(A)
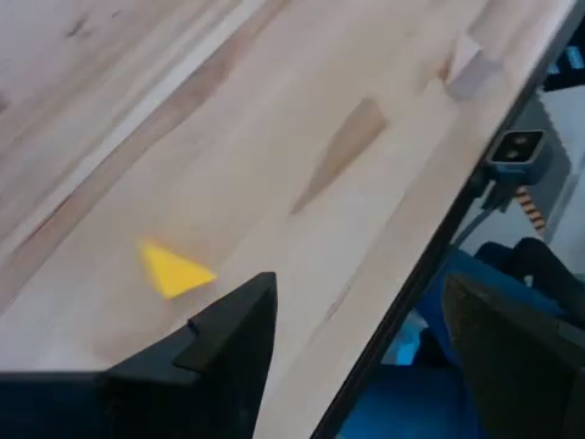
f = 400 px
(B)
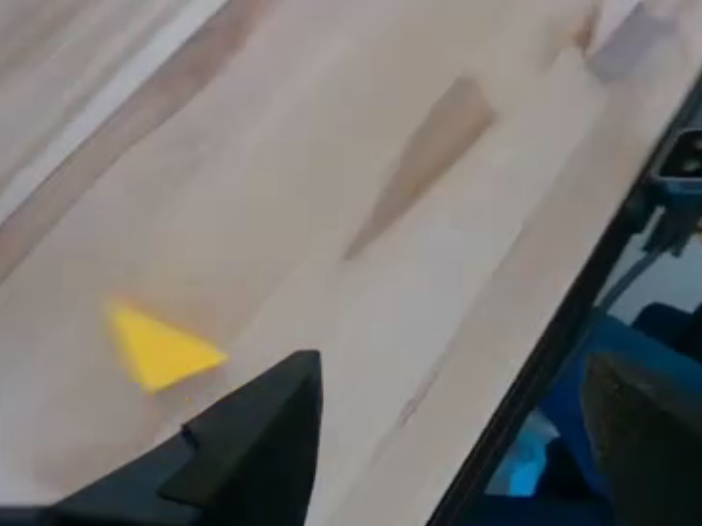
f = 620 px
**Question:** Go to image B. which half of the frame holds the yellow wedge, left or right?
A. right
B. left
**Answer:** B

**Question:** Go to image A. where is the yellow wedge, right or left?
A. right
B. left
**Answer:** B

